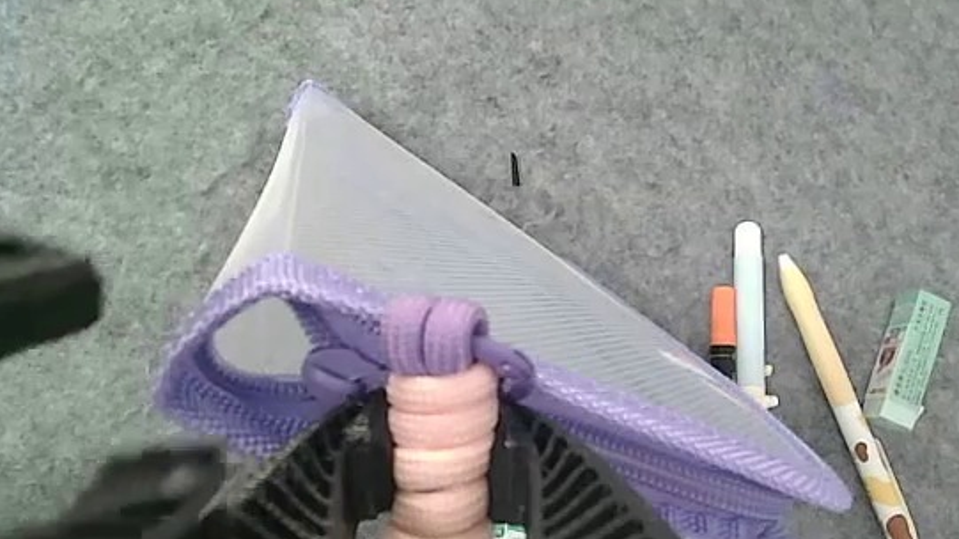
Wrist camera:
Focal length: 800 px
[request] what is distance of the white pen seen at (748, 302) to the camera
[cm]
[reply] About 33.6 centimeters.
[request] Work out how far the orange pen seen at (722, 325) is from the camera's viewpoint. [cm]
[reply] About 33.2 centimeters.
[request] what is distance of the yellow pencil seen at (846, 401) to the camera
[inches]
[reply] About 13.1 inches.
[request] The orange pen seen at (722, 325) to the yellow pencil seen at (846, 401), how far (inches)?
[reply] About 2.4 inches.
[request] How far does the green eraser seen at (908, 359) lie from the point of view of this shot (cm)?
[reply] About 33.4 centimeters.
